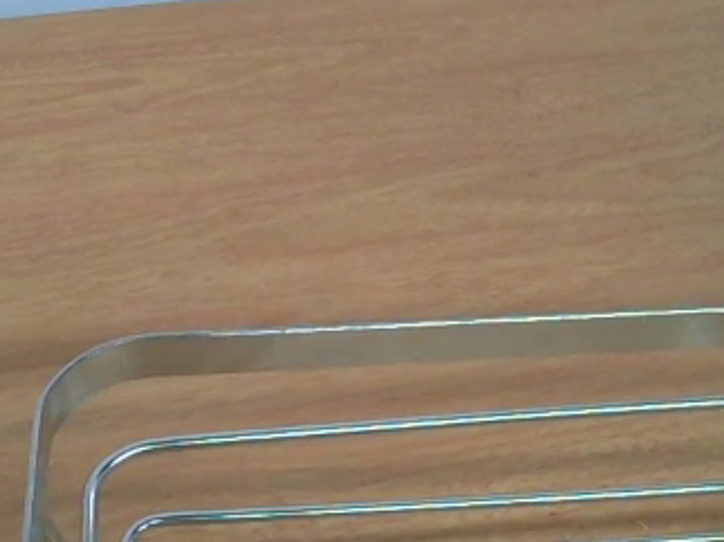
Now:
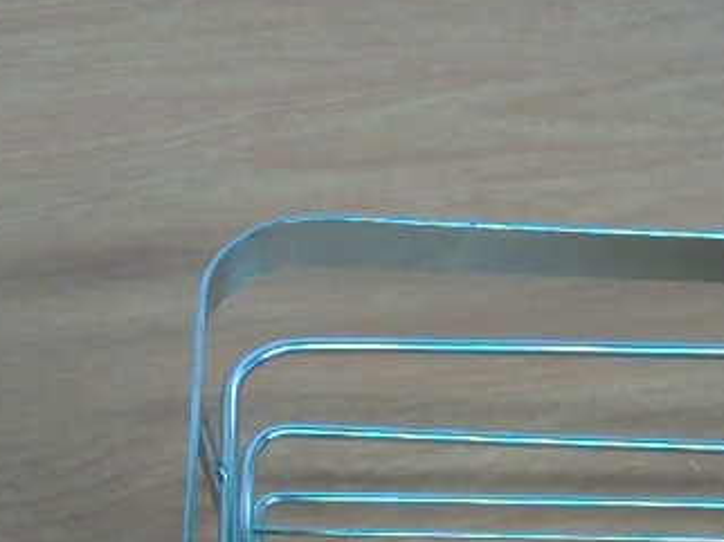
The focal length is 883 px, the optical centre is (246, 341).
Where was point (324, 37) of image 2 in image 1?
[292, 131]
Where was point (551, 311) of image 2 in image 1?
[506, 383]
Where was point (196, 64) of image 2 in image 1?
[173, 161]
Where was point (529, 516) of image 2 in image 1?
out of view
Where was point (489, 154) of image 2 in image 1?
[446, 235]
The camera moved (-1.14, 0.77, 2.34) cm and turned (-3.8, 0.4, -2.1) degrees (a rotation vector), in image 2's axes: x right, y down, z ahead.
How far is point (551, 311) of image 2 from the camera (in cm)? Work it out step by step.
Match in image 1: (506, 383)
Lens distortion: small
With the camera's turn undone = (506, 383) rotated by (3.8, -0.4, 2.1) degrees = (498, 334)
Shift in x = 498 - 551 = -53 px
Pixels from centre = 498 - 246 = 252 px
Depth = (focal length × move right - pixels from centre × move ahead) / shift = (883 × (-1.14) - 252 × 2.34) / (-53) = (-1006.62 - 589.68) / (-53) = -1596.3 / (-53) = 30.1 cm
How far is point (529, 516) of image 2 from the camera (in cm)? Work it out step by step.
Match in image 1: out of view, so can't triangulate
Estimated depth ≈ 25.5 cm
